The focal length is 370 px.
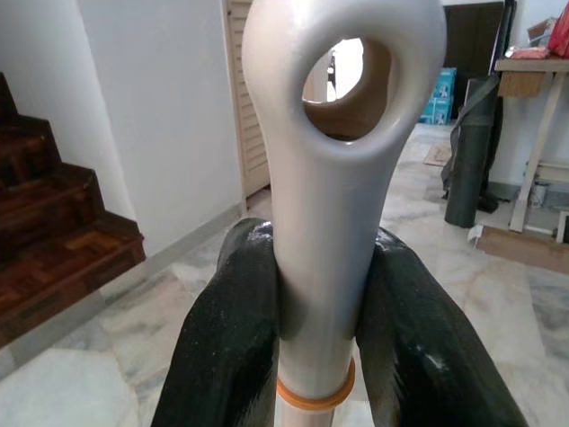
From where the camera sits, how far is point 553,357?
38.63 inches

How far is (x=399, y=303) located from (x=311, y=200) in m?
0.025

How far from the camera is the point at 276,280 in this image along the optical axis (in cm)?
7.4

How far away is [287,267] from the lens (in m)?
0.073

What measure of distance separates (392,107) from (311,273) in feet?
0.110

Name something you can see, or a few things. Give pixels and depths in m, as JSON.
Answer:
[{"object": "broom handle", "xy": [321, 232], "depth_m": 0.065}]

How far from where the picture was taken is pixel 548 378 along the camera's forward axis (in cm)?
93.2

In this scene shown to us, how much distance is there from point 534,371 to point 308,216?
3.855 ft

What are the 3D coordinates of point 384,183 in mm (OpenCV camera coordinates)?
(18, -5, 64)

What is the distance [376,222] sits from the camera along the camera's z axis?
0.069 meters

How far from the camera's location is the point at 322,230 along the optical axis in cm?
6.5

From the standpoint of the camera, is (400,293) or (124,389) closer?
(400,293)

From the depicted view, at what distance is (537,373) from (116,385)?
110.6 centimetres

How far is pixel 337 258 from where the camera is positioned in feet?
0.223

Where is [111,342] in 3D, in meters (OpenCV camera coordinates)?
(-0.519, 0.387, 1.097)

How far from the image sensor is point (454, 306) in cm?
6.6

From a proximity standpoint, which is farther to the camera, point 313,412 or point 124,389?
point 124,389

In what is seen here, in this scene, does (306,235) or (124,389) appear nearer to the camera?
(306,235)
